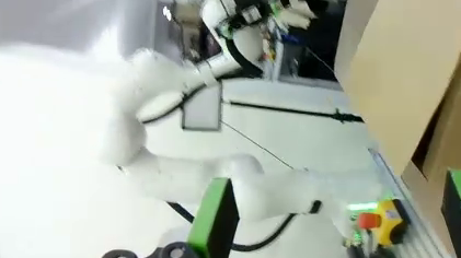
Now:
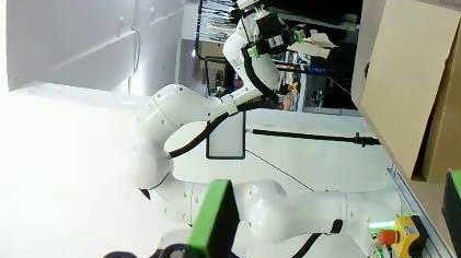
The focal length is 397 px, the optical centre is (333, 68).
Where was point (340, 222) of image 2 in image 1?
[318, 203]
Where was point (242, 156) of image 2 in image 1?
[217, 128]
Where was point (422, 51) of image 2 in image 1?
[430, 38]
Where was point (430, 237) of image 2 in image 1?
[412, 223]
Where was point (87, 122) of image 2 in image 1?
[58, 85]
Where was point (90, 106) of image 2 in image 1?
[62, 68]
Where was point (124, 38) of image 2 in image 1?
out of view
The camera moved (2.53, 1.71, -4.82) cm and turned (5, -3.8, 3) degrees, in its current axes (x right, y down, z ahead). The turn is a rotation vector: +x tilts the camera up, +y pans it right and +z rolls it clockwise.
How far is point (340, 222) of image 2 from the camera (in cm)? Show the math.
In image 1: (318, 203)
Lens distortion: too large to triangulate
Depth ≈ 94.0 cm
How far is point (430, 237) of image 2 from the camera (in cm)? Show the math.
In image 1: (412, 223)
Lens distortion: too large to triangulate
Depth ≈ 80.7 cm
